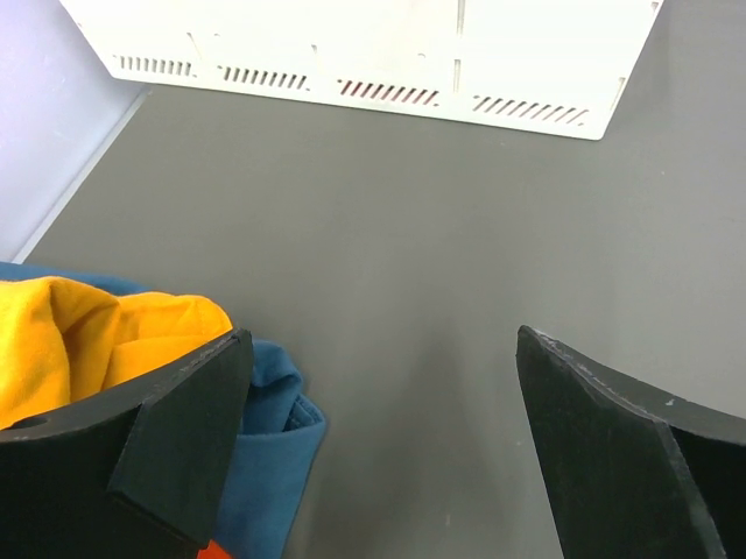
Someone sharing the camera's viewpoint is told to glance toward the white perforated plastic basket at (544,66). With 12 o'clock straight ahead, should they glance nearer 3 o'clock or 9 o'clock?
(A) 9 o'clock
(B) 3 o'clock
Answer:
(B)
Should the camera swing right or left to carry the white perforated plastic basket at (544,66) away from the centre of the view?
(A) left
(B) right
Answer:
(A)
